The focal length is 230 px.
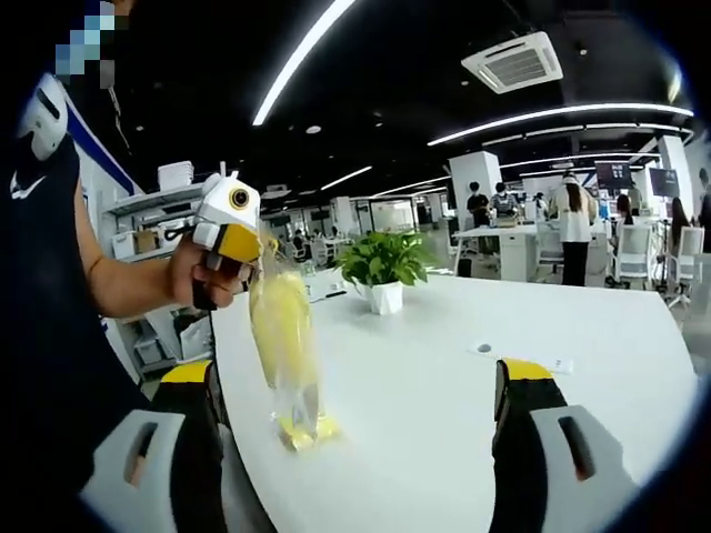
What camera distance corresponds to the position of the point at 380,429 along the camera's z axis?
34.7cm

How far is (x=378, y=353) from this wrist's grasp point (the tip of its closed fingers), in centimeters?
53.8

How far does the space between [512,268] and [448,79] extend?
2610 mm

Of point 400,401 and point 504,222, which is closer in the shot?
point 400,401

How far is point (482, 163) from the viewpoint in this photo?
472.3 centimetres

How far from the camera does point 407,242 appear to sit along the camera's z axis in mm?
853

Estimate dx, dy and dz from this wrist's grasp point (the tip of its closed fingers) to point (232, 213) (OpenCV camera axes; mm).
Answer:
(-155, -110, 111)

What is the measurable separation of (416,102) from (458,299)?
10.219ft

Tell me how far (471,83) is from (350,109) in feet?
5.784

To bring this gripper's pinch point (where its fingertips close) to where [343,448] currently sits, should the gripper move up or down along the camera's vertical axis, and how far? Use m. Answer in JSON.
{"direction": "down", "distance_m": 0.268}

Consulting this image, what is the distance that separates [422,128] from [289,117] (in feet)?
7.678

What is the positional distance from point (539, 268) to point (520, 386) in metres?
3.705

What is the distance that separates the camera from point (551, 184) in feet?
15.298

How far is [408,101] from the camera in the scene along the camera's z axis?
2719mm

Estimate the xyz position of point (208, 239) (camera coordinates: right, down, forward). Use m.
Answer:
(-0.130, -0.019, 0.174)

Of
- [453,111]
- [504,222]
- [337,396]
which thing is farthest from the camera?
[504,222]

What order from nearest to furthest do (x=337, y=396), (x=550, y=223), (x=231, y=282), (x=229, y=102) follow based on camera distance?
(x=231, y=282) → (x=337, y=396) → (x=229, y=102) → (x=550, y=223)

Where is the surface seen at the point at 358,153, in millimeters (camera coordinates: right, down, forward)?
(20, -2345, 4723)

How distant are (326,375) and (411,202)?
577.8cm

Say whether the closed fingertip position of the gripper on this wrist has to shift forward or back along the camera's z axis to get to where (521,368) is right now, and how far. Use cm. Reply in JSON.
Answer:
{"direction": "back", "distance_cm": 4.7}

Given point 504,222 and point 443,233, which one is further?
point 443,233

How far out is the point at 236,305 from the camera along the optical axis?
4.400 feet

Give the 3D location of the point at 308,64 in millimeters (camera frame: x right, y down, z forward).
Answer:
(-507, -2034, 1745)

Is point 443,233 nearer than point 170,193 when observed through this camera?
No

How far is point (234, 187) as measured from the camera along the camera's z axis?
242mm

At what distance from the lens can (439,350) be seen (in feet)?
1.876

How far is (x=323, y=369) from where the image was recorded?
58.1 centimetres
